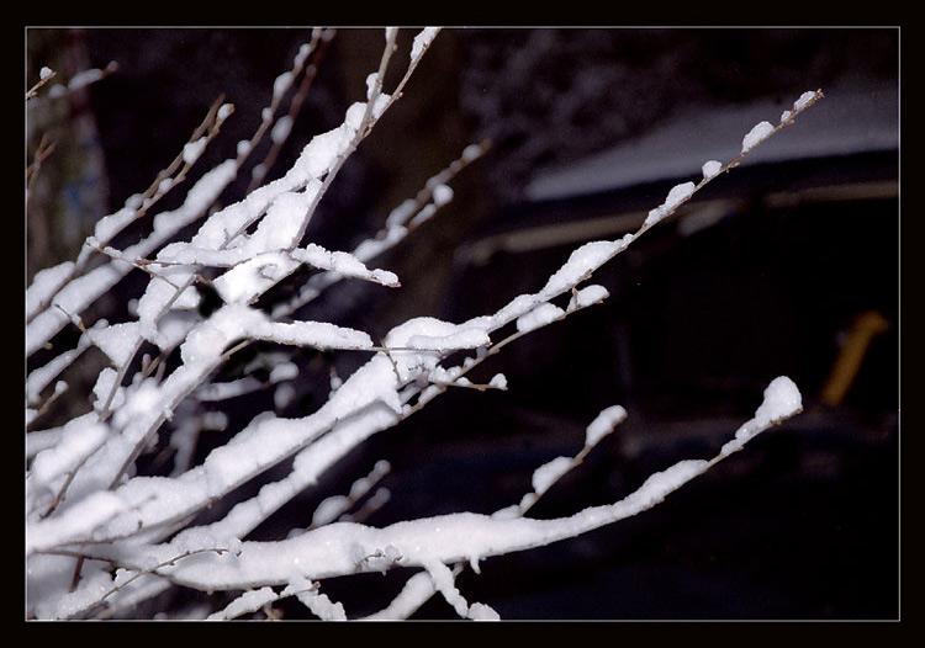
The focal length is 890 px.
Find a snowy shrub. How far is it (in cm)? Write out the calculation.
Location: (179, 393)
Edge pixels: (31, 467), (814, 97)
Size in pixels = sqrt((814 - 31)^2 + (467 - 97)^2) = 866 px
Real size: about 75.0 cm
Depth = focal length * real size / size in pixels = 890 * 75.0 / 866 = 77.1 cm
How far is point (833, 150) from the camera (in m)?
0.905
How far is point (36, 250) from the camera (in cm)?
85.2
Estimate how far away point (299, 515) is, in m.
0.924
